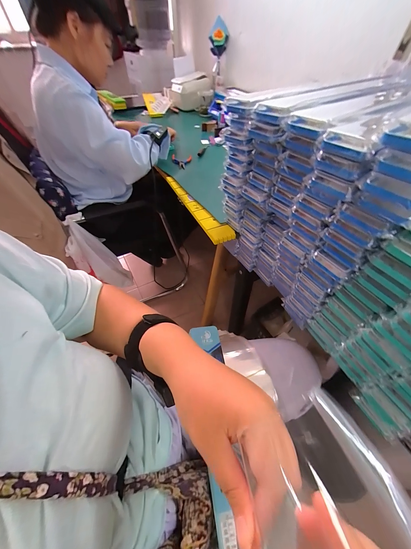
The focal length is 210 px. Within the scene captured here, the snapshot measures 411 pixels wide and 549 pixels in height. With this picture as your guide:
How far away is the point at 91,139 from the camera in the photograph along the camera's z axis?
0.706 metres

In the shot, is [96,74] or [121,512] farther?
[96,74]

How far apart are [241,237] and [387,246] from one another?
30.0 cm

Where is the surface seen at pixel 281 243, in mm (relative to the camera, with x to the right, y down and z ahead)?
(138, -56, 384)

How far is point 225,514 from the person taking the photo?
0.282m

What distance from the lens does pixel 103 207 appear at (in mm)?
895

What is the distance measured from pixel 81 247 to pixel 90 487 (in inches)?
33.39

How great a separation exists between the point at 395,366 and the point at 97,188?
3.389 feet

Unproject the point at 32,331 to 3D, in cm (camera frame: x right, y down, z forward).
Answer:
(-12.4, 4.1, 15.2)

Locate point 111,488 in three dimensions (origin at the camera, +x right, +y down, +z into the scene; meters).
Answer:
(-0.088, 0.201, 0.200)

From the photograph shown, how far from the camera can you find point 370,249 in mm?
251

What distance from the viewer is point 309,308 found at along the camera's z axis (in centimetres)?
38.2

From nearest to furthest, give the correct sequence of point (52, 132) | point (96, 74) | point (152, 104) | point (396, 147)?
point (396, 147) → point (52, 132) → point (96, 74) → point (152, 104)

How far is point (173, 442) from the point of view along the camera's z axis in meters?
0.316

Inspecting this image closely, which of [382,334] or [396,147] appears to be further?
[382,334]

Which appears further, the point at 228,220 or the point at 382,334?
the point at 228,220

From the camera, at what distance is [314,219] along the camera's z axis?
30.6 cm

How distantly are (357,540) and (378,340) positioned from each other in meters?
0.236

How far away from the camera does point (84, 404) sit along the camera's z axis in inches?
7.02

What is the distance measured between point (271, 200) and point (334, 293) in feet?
0.617

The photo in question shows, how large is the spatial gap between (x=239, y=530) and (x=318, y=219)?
32.1 centimetres

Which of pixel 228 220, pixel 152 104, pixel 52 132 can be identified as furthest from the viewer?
pixel 152 104

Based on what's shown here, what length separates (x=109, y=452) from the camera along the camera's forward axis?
0.658ft
